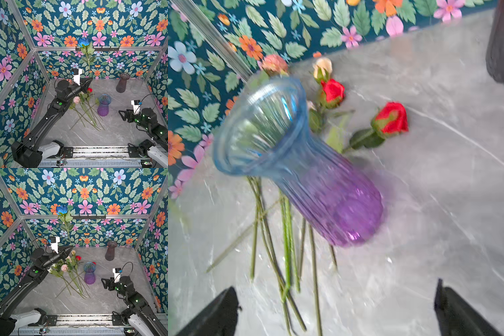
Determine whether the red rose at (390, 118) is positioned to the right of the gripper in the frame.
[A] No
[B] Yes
B
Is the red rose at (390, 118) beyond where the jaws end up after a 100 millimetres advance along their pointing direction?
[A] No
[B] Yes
B
